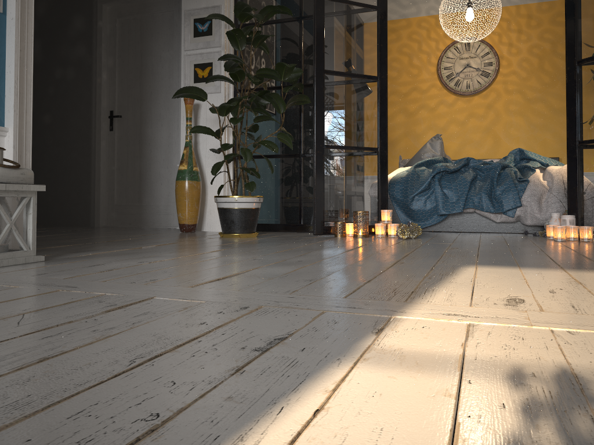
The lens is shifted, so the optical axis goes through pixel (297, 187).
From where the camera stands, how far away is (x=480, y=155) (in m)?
6.28

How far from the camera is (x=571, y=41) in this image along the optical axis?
11.7 ft

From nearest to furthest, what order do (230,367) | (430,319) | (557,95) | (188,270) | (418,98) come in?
(230,367), (430,319), (188,270), (557,95), (418,98)

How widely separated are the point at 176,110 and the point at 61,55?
4.80 ft

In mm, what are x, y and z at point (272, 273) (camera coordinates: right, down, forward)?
(-87, 309, 1850)

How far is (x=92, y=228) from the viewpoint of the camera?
478 centimetres

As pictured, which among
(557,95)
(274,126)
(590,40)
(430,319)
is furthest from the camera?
(557,95)

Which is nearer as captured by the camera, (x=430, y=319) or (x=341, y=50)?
(x=430, y=319)

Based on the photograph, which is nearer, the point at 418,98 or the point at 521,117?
the point at 521,117

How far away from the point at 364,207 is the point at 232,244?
126 cm

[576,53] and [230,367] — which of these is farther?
[576,53]

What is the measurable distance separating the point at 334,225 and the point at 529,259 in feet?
5.25

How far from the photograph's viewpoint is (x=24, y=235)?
83.9 inches

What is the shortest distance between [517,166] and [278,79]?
221cm

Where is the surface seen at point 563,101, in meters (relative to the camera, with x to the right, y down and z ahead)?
(3.11, -1.01, 5.98)

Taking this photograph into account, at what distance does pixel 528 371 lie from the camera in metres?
0.77

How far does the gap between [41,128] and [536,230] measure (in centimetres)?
485

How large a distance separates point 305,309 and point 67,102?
482cm

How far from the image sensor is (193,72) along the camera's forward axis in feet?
14.6

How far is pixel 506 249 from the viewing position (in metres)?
2.75

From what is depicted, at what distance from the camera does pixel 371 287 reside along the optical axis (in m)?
1.52

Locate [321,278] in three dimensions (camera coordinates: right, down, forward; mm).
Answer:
(80, 302, 1701)

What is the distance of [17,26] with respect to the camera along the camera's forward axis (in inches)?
94.4
